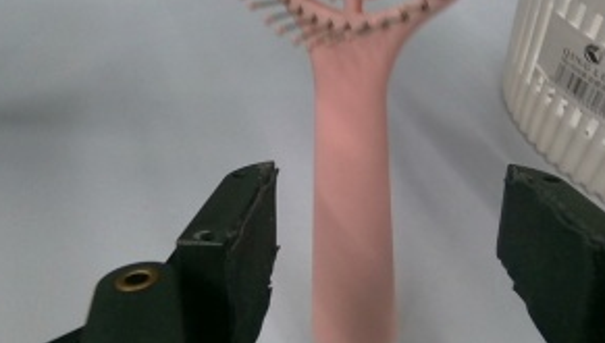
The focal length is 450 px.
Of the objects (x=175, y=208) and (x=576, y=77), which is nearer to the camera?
(x=576, y=77)

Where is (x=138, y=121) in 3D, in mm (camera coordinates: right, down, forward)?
(-92, -28, 264)

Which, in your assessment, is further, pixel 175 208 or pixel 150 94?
pixel 150 94

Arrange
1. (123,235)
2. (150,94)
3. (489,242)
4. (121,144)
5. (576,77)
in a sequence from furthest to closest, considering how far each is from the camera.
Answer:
(150,94) → (121,144) → (123,235) → (489,242) → (576,77)

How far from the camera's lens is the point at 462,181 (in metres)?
0.214

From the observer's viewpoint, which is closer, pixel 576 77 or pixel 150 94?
pixel 576 77

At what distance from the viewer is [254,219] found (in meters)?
0.081

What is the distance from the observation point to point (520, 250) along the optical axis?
0.291 feet

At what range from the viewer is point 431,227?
0.657ft

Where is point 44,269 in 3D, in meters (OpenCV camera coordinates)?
(-0.112, 0.043, 0.209)

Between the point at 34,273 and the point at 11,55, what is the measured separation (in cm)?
18.1

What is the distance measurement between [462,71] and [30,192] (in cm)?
24.5

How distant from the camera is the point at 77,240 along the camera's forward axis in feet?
0.712

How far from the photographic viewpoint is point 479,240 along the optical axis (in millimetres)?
193

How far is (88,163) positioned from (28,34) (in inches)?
5.81

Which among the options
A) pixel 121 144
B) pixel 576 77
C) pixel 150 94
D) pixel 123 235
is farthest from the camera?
pixel 150 94

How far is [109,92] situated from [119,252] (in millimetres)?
117

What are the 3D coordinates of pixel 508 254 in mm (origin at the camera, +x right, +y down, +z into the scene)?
(44, 18, 94)

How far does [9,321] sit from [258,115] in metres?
0.146

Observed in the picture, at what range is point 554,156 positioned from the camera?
20.4cm

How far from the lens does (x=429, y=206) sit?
0.207m

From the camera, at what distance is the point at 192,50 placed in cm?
30.4
